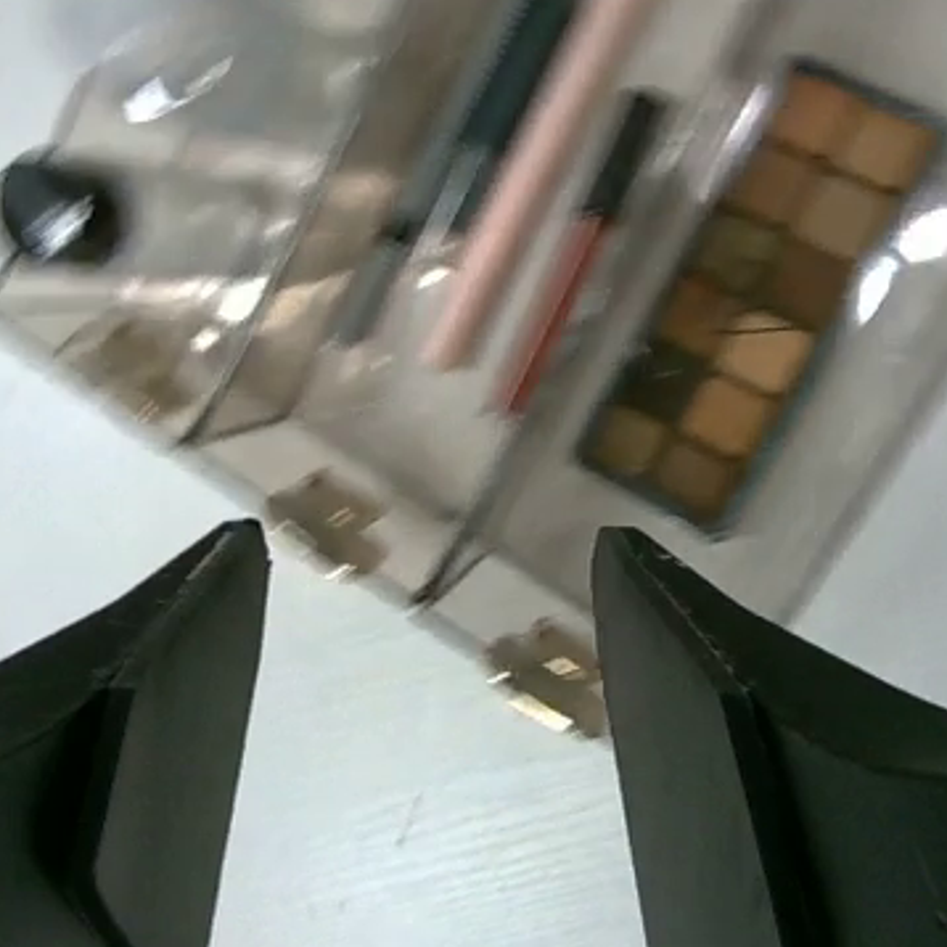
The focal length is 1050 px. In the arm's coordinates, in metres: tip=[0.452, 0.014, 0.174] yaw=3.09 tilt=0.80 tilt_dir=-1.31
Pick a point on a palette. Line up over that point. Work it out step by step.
Palette: at (683, 432)
Spot straight below the gripper: (611, 412)
Offset right in the image ≈ 0.021 m
Offset up in the image ≈ -0.005 m
Image right, in the arm's axes = (cos(yaw), sin(yaw)) = (cos(3.09), sin(3.09)) = (-0.999, 0.052)
Image up, in the arm's axes = (-sin(yaw), cos(yaw)) = (-0.052, -0.999)
Move = offset right × image right + offset up × image up = 0.021 × (-0.999, 0.052) + (-0.005) × (-0.052, -0.999) = (-0.021, 0.006) m
New position = tip + move = (0.452, 0.014) + (-0.021, 0.006) = (0.431, 0.020) m
Length of the move = √((-0.021)² + 0.006²) = 0.022 m
Lined up before the move (within 0.02 m)? 0.022 ≥ 0.02, so no
